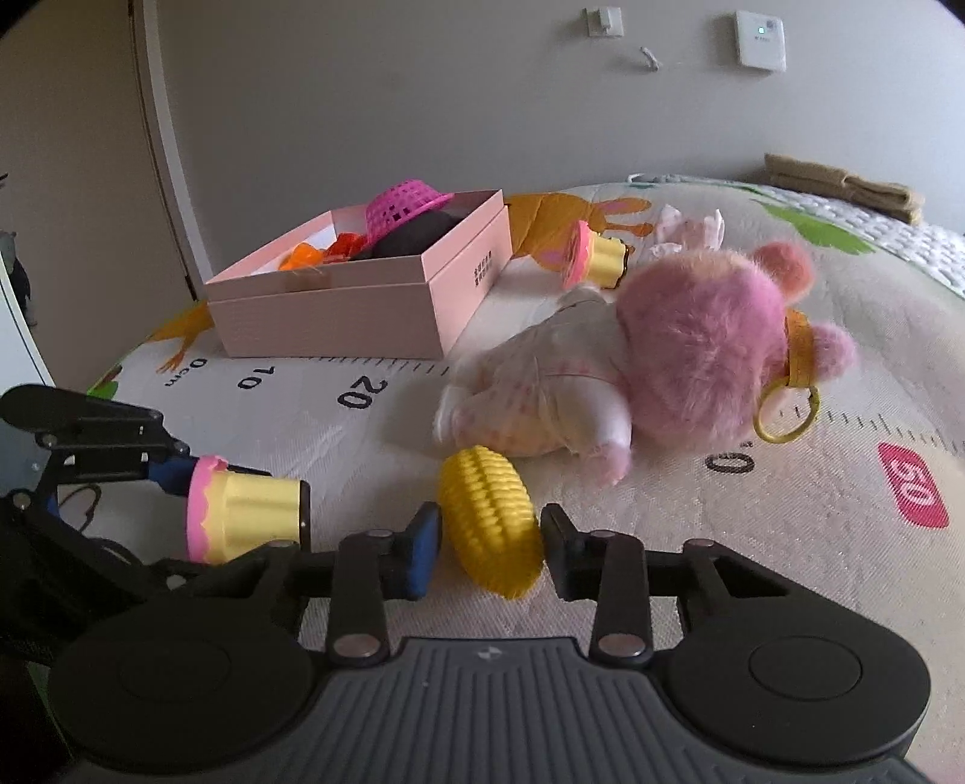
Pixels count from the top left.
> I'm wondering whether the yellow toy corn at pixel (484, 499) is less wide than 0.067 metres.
yes
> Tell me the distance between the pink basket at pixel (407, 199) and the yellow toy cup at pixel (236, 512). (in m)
0.245
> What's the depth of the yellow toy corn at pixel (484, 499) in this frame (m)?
0.134
